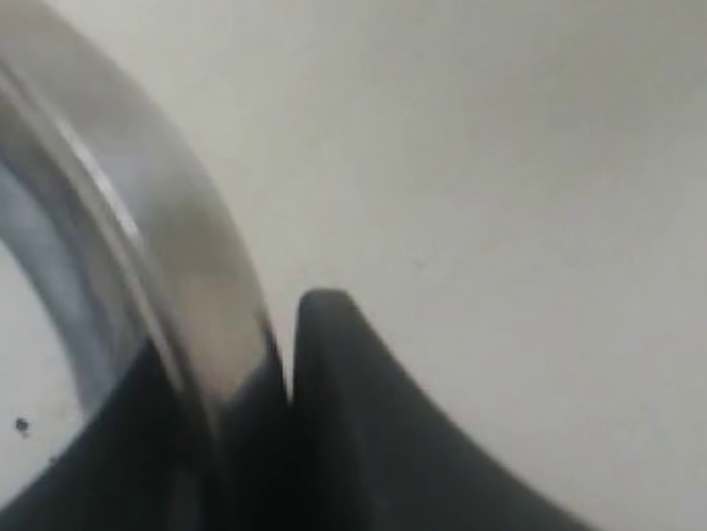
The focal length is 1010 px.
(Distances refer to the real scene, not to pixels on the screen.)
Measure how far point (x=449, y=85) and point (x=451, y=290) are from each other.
distance from point (x=449, y=85) to point (x=451, y=290) is roughly 4 centimetres
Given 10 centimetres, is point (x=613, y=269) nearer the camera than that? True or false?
False.
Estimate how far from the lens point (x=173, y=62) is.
The depth of point (x=173, y=62) is 22 centimetres.
